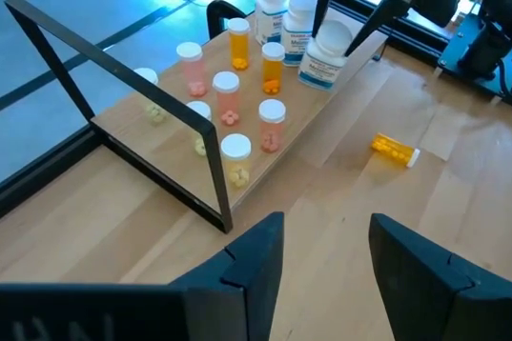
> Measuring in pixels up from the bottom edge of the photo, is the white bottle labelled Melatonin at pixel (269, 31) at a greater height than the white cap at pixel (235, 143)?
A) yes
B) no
A) yes
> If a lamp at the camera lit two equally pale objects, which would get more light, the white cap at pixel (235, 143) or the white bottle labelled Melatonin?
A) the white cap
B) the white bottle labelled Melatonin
A) the white cap
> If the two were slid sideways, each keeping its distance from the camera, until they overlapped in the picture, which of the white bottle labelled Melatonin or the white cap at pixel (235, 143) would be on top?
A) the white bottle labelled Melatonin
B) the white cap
B) the white cap
